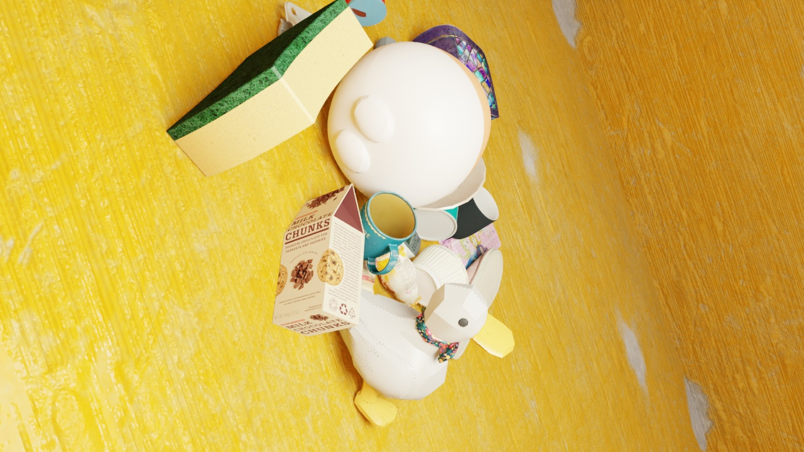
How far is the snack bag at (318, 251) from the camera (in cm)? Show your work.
Endpoints: (328, 192), (315, 335)
True size ≈ 20.4 cm
Size in the image = √((328 − 315)² + (335 − 192)²) = 144 px
Focal length ≈ 580 px
Depth = focal length × true size / size in the image = 580 × 20.4 / 144 = 82.2 cm
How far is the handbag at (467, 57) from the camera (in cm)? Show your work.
Endpoints: (416, 36), (498, 117)
True size ≈ 26.0 cm
Size in the image = √((498 − 416)² + (117 − 36)²) = 115 px
Depth = focal length × true size / size in the image = 580 × 26.0 / 115 = 131.1 cm
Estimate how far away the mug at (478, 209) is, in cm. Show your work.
Endpoints: (452, 237), (495, 200)
True size ≈ 11.8 cm
Size in the image = √((495 − 452)² + (237 − 200)²) = 57 px
Depth = focal length × true size / size in the image = 580 × 11.8 / 57 = 120.1 cm
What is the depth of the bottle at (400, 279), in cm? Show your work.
Endpoints: (387, 253), (409, 305)
True size ≈ 9.7 cm
Size in the image = √((409 − 387)² + (305 − 253)²) = 56 px
Depth = focal length × true size / size in the image = 580 × 9.7 / 56 = 100.5 cm
